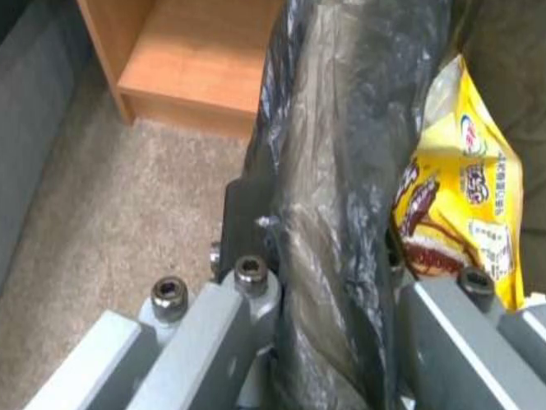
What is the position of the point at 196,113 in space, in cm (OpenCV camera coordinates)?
(-11.1, -9.9, 56.9)

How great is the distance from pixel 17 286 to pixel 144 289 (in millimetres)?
169

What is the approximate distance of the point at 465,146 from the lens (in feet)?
0.790

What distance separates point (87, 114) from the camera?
61.0 centimetres

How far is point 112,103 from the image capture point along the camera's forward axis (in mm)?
617

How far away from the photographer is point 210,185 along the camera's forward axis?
0.570 m

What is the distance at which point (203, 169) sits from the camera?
0.580 meters

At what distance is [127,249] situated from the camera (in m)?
0.532

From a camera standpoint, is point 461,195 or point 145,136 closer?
point 461,195

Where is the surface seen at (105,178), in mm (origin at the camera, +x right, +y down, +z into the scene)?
(-244, -29, 568)

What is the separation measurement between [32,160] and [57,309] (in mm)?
164

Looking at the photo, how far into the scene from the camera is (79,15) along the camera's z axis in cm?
60.2

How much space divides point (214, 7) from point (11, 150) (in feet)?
1.077

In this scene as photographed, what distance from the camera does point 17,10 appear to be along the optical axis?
0.451 m

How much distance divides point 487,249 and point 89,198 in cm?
49.3

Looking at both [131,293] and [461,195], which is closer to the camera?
[461,195]
